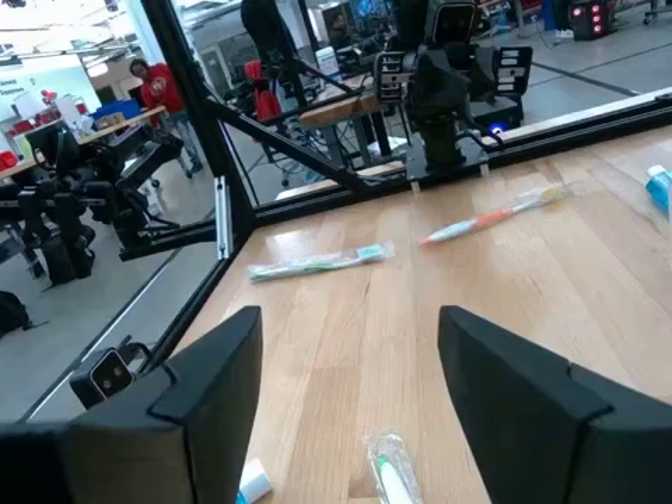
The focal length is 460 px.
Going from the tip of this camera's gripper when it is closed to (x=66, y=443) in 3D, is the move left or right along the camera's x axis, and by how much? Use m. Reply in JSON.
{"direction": "left", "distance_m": 0.025}

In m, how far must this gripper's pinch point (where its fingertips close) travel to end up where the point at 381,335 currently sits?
0.325

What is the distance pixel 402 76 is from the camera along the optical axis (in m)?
0.543

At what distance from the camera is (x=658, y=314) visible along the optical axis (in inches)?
13.73

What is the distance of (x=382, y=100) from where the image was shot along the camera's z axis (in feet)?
1.803

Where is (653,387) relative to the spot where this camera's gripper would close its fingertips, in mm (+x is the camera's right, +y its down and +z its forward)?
(194, 67, 186)

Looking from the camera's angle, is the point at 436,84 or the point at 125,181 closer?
the point at 436,84

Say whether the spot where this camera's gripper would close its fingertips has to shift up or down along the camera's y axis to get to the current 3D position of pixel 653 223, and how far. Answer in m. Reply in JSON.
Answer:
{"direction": "up", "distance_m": 0.046}

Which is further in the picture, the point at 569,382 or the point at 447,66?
the point at 447,66

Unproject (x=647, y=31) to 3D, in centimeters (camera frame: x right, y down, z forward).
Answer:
(324.5, -230.3, 487.1)

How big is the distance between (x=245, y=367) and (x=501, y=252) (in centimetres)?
45.2

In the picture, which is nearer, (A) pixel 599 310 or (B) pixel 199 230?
(A) pixel 599 310

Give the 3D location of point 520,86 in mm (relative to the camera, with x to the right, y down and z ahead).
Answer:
(221, -200, 557)

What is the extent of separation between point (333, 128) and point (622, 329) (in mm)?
1777

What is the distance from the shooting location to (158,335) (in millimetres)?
553

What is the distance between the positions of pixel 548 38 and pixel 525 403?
6844 millimetres

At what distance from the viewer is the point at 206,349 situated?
3.10 inches

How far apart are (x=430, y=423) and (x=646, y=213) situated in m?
0.334

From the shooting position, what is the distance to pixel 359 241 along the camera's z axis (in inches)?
24.87

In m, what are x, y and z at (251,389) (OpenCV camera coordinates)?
(-0.017, 0.028, 0.091)

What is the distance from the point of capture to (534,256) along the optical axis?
468 millimetres

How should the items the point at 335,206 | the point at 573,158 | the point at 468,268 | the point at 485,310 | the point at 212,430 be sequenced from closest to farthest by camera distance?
the point at 212,430 < the point at 485,310 < the point at 468,268 < the point at 573,158 < the point at 335,206

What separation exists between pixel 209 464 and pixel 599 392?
5.8 cm

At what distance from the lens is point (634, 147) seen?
0.627m

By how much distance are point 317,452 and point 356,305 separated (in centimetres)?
18.5

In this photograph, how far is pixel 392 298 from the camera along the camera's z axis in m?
0.475

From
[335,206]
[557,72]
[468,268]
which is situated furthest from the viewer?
[557,72]
